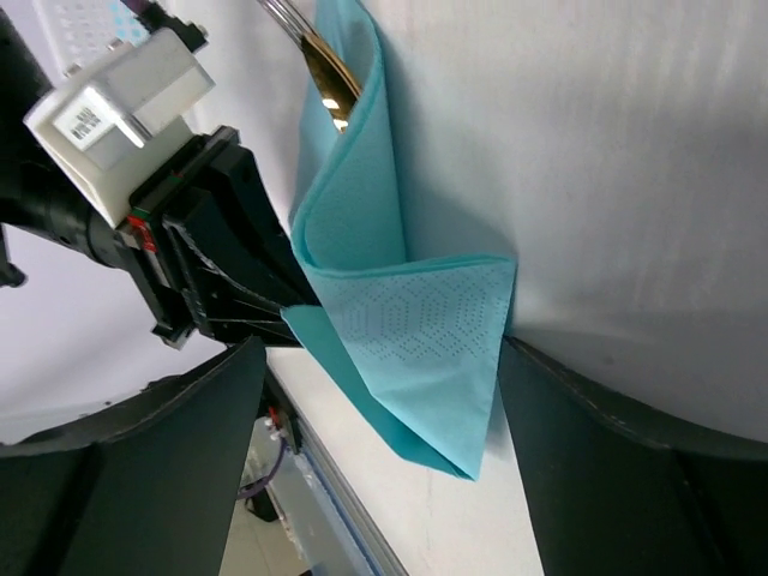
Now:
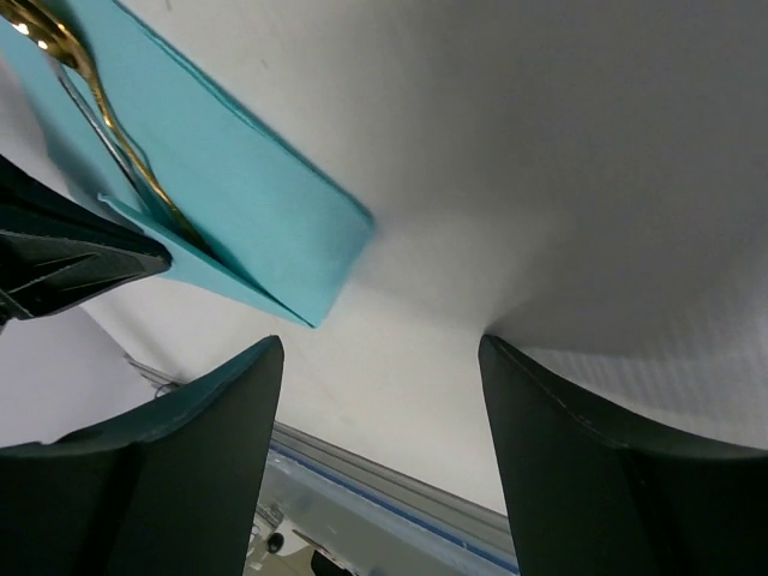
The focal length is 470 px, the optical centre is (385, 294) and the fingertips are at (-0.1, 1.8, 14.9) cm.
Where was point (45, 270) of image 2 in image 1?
[250, 314]
